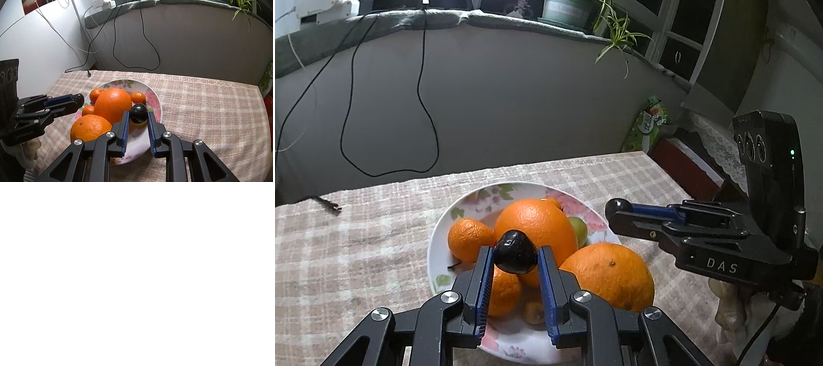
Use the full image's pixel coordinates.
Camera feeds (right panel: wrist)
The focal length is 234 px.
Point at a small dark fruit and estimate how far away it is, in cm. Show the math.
Position in the image: (515, 256)
Endpoints: (500, 269), (530, 240)
Size in pixels = sqrt((530 - 500)**2 + (269 - 240)**2) = 42 px
Actual size ~ 2.3 cm
Depth = focal length * actual size / size in pixels = 234 * 2.3 / 42 = 12.8 cm
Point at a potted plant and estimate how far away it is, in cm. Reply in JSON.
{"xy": [568, 5], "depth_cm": 45.6}
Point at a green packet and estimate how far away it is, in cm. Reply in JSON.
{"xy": [649, 126], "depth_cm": 77.6}
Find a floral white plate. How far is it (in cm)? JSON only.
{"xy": [445, 222], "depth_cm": 19.4}
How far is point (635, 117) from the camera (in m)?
0.814
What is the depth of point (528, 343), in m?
0.141
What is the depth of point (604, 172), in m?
0.365
